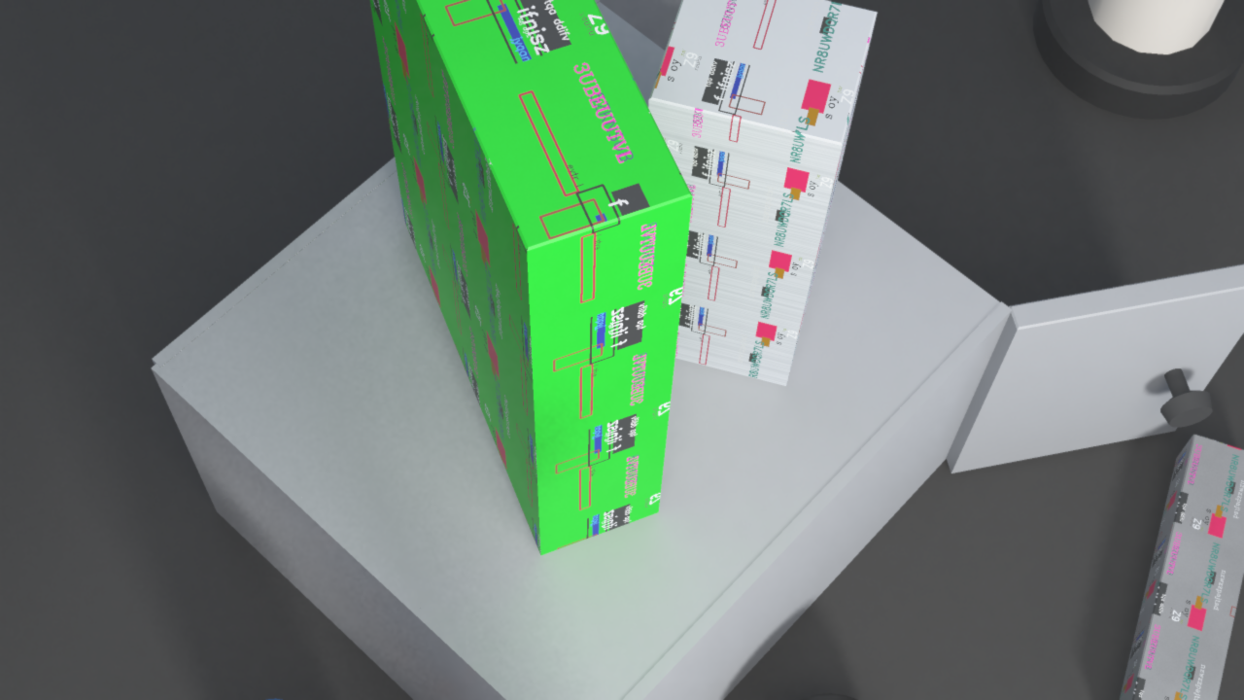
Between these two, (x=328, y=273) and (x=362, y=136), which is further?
(x=362, y=136)

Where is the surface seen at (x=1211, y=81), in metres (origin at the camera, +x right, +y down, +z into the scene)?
(0.382, -0.174, 1.151)

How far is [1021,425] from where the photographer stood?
100.6 cm

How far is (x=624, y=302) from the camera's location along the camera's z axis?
25.37 inches

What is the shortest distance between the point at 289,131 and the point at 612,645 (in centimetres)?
49.1

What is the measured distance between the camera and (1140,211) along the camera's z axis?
114.2 centimetres

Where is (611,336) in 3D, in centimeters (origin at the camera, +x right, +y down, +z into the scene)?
(-0.4, -0.5, 66.4)

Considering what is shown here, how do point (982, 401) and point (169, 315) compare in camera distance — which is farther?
point (169, 315)

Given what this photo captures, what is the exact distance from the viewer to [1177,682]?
0.958m

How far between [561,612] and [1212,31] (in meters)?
0.637

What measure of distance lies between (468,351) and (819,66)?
22.7 cm

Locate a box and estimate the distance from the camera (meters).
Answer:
(544, 242), 0.587 meters

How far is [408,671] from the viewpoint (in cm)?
93.0

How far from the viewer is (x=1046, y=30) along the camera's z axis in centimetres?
117.7

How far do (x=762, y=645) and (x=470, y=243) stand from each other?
14.08 inches

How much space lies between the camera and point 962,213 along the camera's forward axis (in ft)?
3.734

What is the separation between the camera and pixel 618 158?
0.603 m
